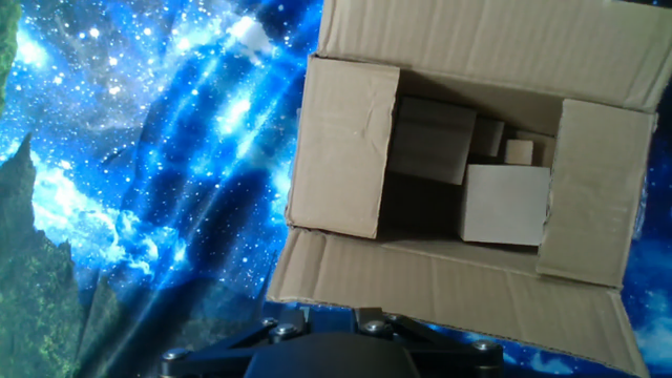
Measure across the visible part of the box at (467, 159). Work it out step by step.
Actual size: about 20.6 cm
Edges: (300, 130), (640, 190)
Size in the image = sqrt((640 - 300)^2 + (190 - 130)^2) = 345 px
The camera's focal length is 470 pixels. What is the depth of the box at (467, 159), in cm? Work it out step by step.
Depth = focal length * actual size / size in the image = 470 * 20.6 / 345 = 28.1 cm
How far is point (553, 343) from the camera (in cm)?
27.6
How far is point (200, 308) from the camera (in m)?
0.444
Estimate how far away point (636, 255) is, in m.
0.422
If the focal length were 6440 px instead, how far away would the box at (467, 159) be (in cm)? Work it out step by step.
Depth = focal length * actual size / size in the image = 6440 * 20.6 / 345 = 384.5 cm
